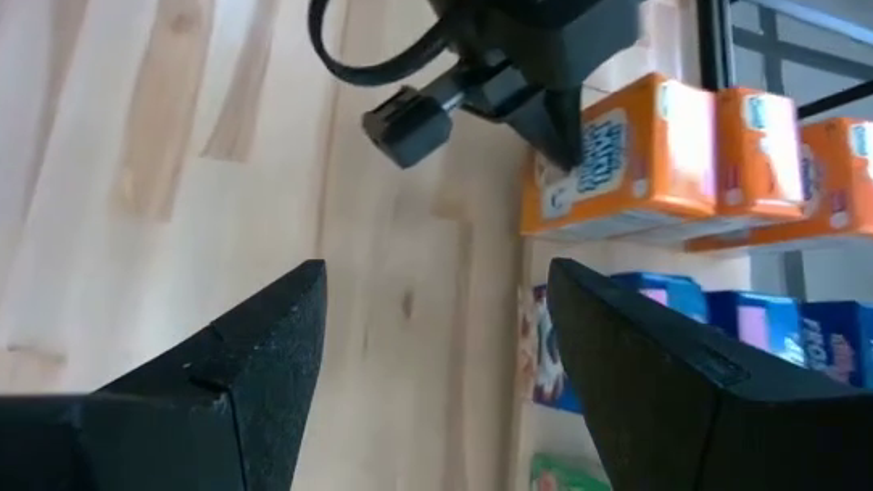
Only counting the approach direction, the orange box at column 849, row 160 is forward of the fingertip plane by 19.6 cm.
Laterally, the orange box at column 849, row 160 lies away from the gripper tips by 25.0 cm to the right.
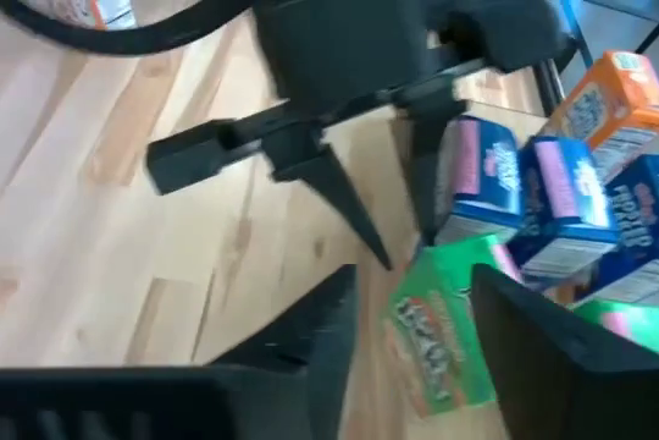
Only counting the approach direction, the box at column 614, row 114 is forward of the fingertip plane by 22.1 cm.
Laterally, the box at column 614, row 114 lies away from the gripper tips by 16.6 cm to the right.
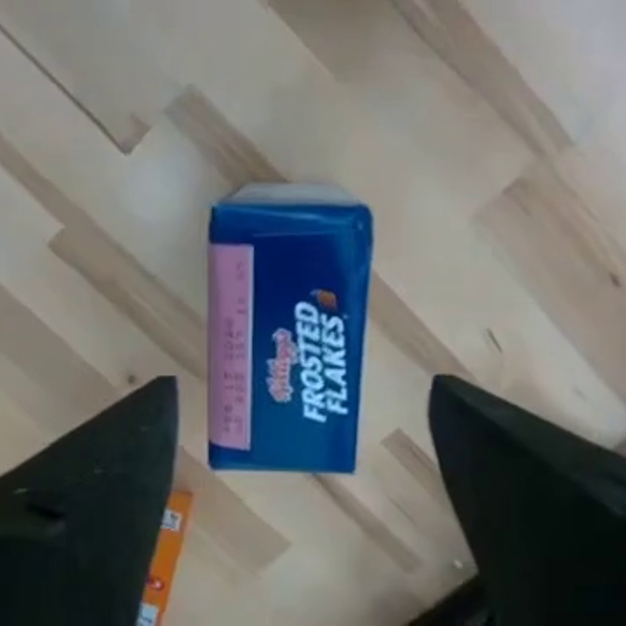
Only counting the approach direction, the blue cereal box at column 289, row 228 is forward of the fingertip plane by 3.4 cm.
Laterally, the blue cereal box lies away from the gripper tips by 0.6 cm to the left.
